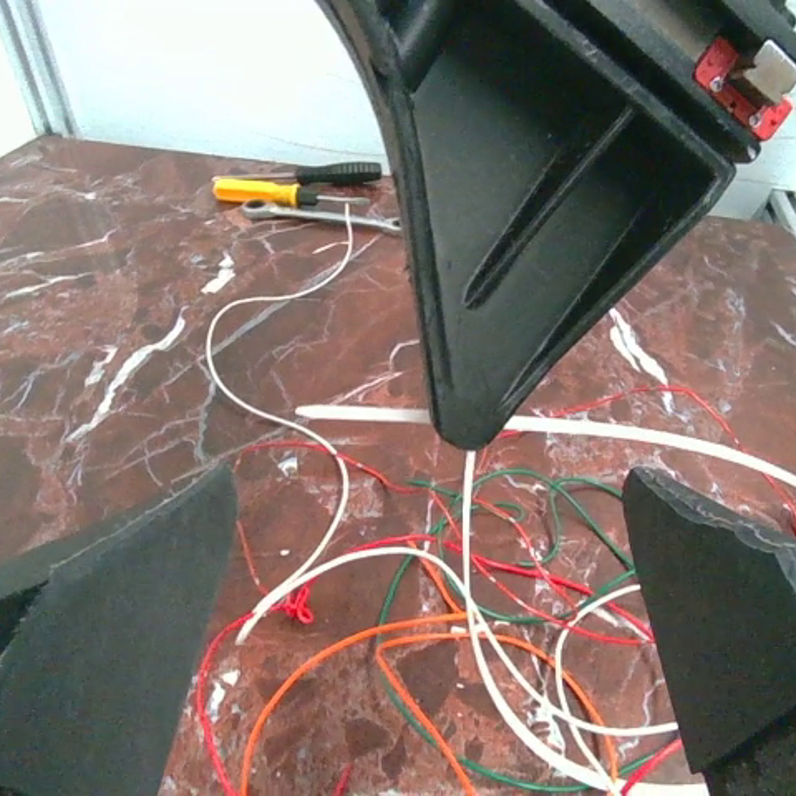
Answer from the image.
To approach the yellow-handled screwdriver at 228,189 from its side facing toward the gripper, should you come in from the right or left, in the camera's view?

right

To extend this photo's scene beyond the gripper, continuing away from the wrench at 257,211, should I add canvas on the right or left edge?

right

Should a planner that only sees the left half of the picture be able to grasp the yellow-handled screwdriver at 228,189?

yes

